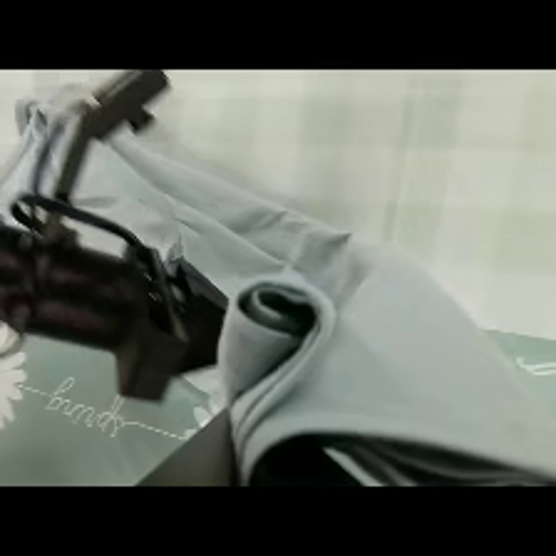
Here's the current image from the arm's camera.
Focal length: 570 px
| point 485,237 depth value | 38.4 centimeters |
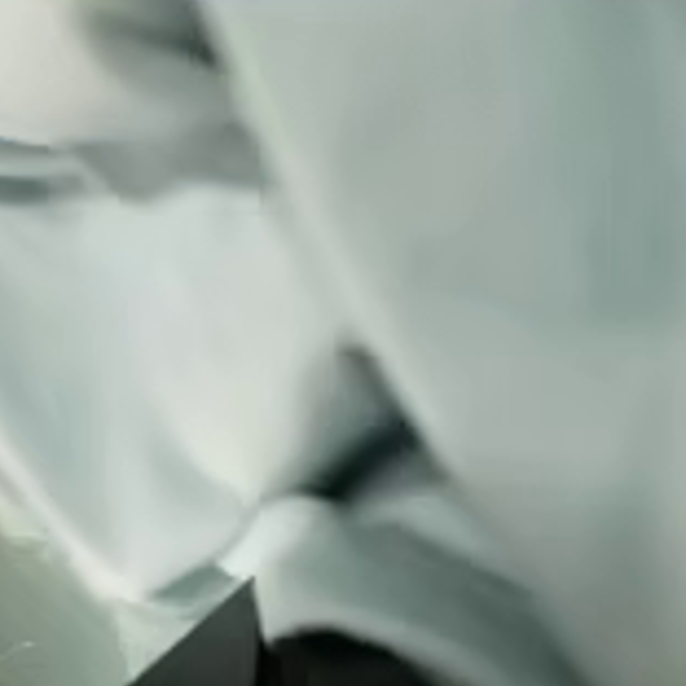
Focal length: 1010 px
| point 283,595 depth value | 18.3 centimeters |
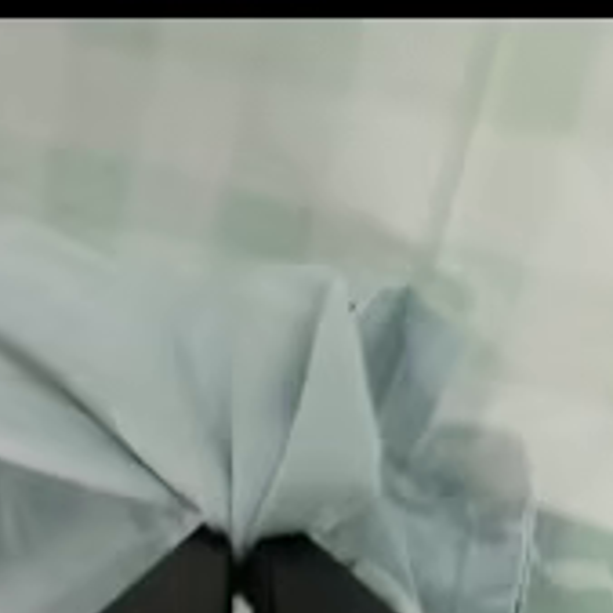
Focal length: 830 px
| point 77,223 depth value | 34.9 centimeters |
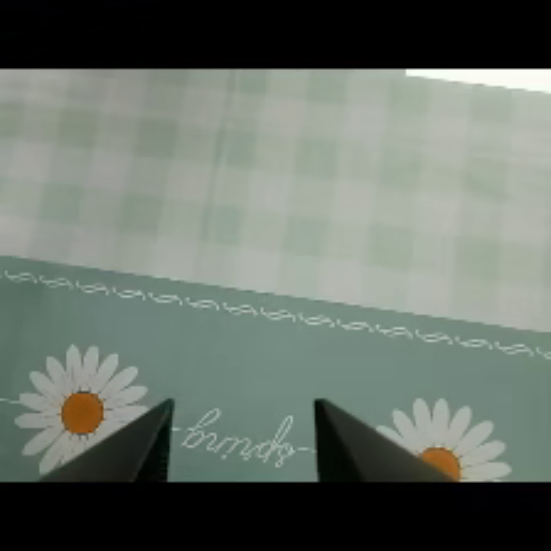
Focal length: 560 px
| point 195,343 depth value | 51.7 centimeters |
